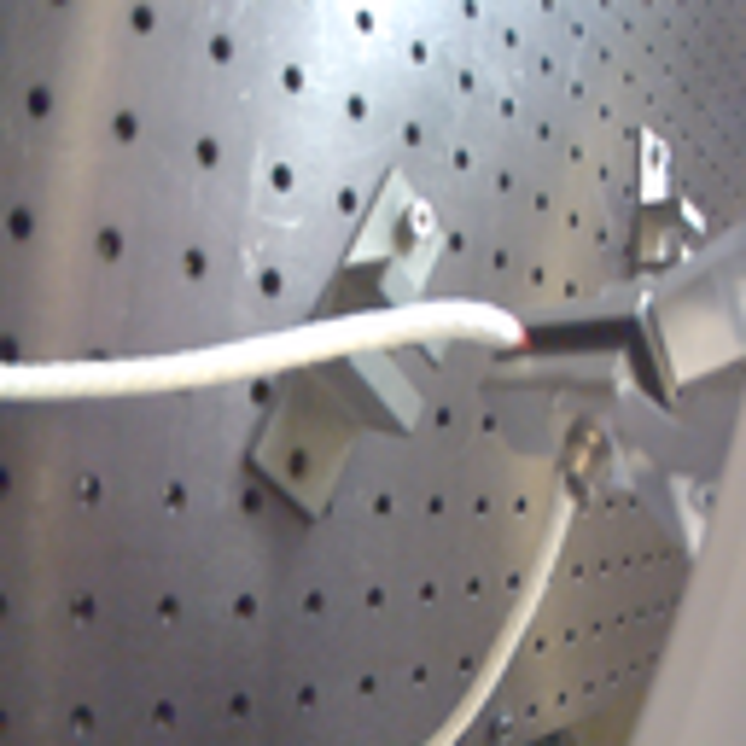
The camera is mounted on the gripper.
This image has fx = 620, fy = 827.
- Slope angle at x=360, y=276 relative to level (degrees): 86
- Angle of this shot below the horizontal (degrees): 53
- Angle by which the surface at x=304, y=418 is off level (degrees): 2
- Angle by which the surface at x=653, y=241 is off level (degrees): 10
